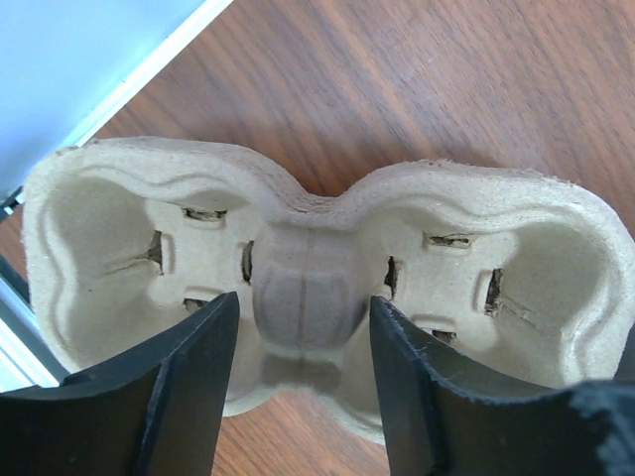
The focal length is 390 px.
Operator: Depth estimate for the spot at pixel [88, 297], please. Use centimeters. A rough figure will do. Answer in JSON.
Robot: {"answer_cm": 15}
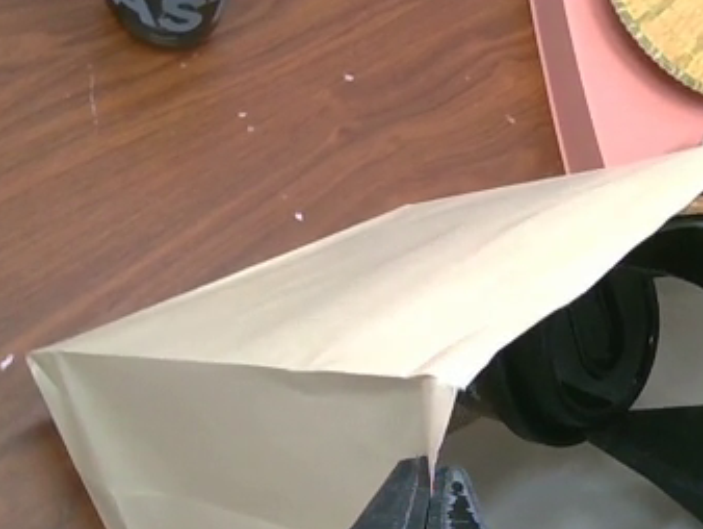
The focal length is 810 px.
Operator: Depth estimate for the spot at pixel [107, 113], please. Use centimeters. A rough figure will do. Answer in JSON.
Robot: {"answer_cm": 48}
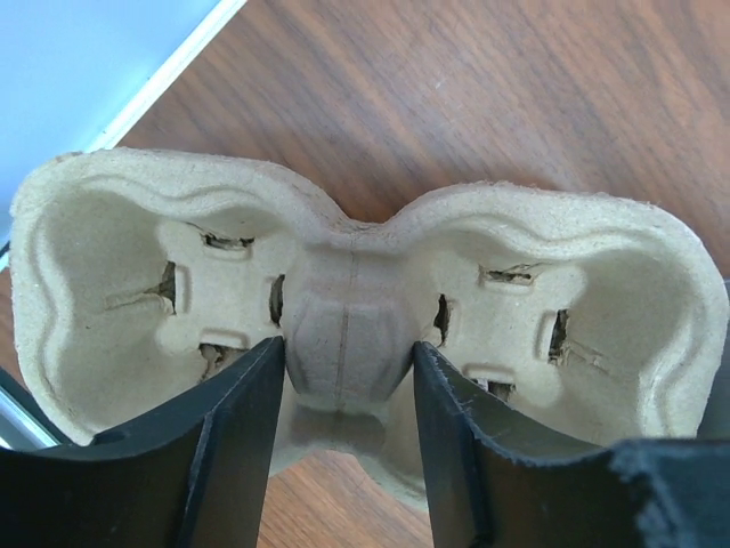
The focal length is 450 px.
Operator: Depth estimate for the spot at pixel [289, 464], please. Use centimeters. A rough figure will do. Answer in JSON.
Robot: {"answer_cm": 14}
